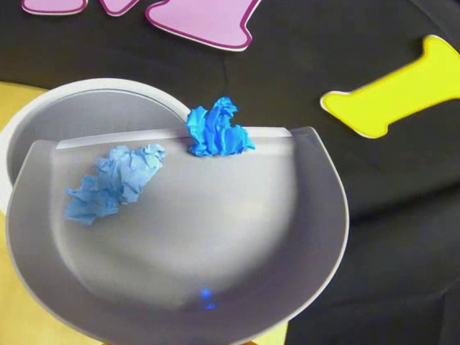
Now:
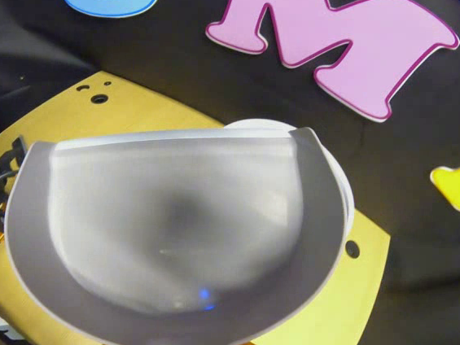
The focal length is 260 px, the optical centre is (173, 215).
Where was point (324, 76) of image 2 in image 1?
[158, 14]
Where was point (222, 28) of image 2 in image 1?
out of view
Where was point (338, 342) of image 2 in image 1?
hidden
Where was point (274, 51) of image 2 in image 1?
[96, 4]
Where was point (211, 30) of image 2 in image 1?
[27, 3]
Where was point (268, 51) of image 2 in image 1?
[89, 6]
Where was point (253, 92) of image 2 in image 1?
[92, 55]
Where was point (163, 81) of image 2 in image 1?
[3, 70]
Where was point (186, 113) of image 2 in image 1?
[32, 98]
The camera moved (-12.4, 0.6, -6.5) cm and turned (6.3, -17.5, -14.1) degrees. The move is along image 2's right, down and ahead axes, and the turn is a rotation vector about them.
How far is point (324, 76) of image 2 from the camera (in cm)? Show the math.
Match in image 1: (158, 14)
Lens distortion: too large to triangulate
Estimated depth: about 32.5 cm
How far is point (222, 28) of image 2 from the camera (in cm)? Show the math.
Match in image 1: out of view, so can't triangulate
Estimated depth: about 34.4 cm
